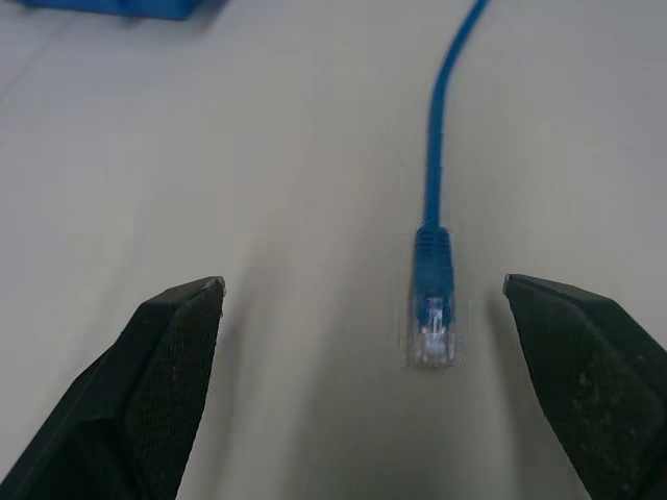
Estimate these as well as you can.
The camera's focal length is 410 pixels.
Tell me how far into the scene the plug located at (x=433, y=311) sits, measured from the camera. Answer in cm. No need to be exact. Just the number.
11

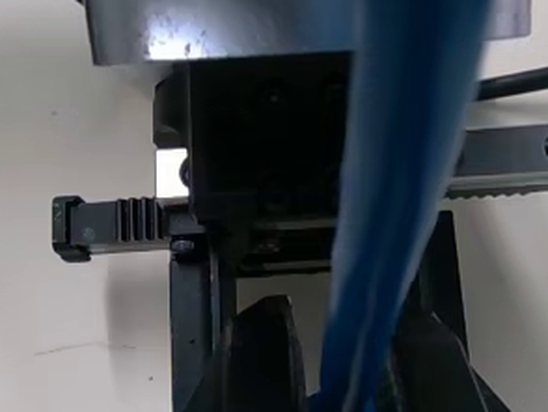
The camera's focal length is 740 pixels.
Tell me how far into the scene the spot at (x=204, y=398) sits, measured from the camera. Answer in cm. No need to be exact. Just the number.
7

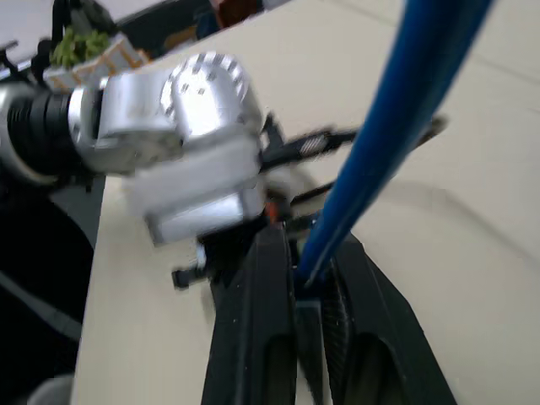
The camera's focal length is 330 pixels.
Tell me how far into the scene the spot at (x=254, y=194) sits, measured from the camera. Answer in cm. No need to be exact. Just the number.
15

